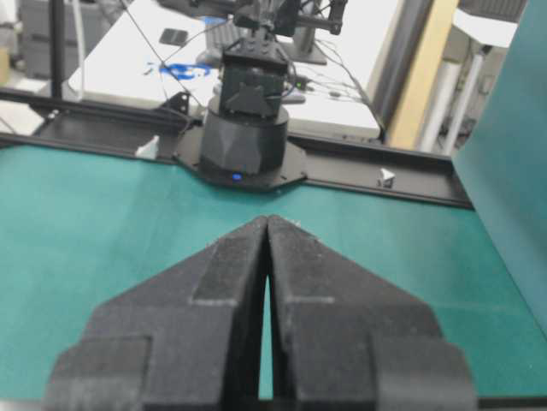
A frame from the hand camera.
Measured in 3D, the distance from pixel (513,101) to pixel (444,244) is 22.7 cm.
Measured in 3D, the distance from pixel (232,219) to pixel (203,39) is 80.7 cm.
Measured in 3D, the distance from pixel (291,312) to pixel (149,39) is 129.9 cm.
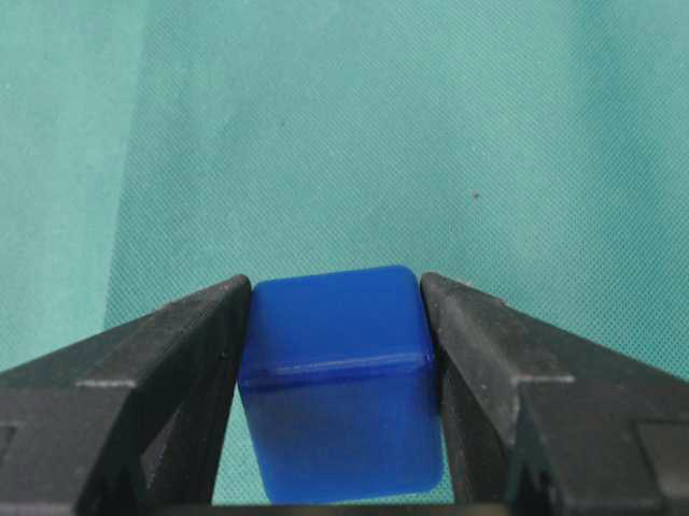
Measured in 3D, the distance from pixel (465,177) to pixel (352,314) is 10.2 cm.
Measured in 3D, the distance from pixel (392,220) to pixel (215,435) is 11.3 cm.
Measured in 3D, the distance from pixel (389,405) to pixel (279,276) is 9.4 cm.
